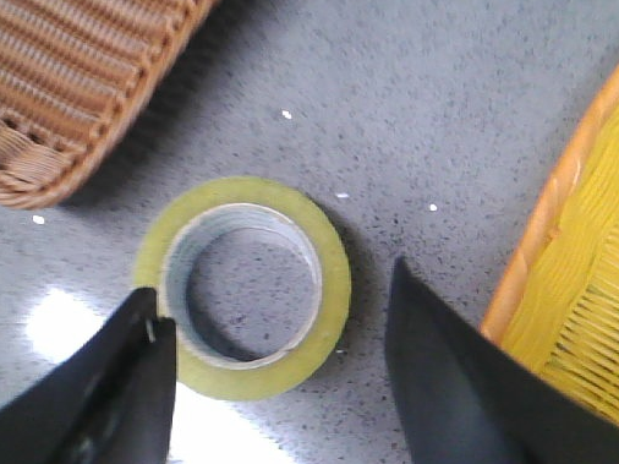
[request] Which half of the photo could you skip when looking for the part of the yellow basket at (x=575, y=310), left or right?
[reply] Left
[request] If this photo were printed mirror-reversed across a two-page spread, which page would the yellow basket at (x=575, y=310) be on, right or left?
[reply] Left
